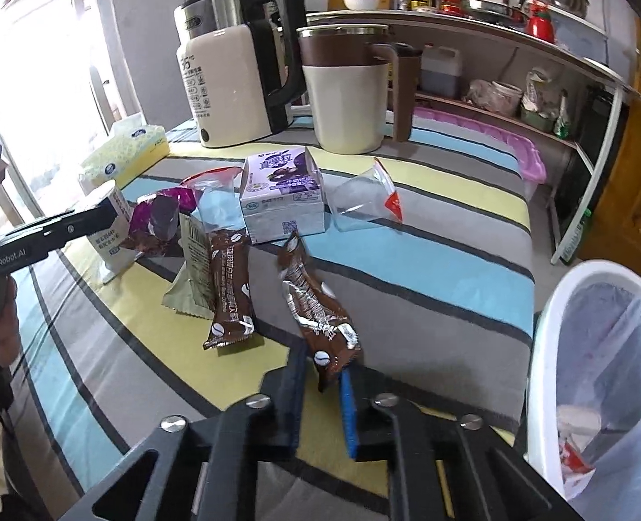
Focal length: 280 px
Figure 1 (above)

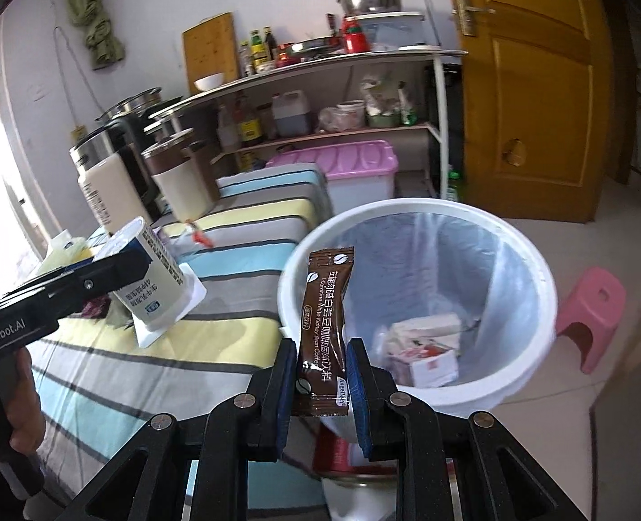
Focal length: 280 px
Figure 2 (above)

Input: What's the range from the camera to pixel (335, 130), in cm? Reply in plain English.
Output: The camera depth at pixel (335, 130) is 111.6 cm.
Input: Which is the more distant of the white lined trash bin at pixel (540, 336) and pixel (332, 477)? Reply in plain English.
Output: Of the white lined trash bin at pixel (540, 336) and pixel (332, 477), the one farther from the camera is pixel (332, 477).
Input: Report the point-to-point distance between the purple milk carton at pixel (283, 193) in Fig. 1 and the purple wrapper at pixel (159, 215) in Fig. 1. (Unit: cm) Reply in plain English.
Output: From the purple milk carton at pixel (283, 193) in Fig. 1 to the purple wrapper at pixel (159, 215) in Fig. 1 it is 8.6 cm.
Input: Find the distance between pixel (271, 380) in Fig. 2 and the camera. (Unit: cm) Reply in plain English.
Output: In camera coordinates, pixel (271, 380) in Fig. 2 has a depth of 8.7 cm.
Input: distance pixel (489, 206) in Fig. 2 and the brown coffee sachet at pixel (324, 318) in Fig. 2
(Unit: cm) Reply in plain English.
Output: The straight-line distance between pixel (489, 206) in Fig. 2 and the brown coffee sachet at pixel (324, 318) in Fig. 2 is 120.2 cm.
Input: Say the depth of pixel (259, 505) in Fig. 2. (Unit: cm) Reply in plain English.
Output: Seen from the camera, pixel (259, 505) in Fig. 2 lies at a depth of 12.6 cm.
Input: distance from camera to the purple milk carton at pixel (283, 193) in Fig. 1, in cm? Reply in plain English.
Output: As far as I can tell, the purple milk carton at pixel (283, 193) in Fig. 1 is 16.1 cm from the camera.
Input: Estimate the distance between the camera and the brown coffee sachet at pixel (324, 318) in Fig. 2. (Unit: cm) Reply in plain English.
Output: Along the camera's viewing axis, the brown coffee sachet at pixel (324, 318) in Fig. 2 is 12.9 cm out.
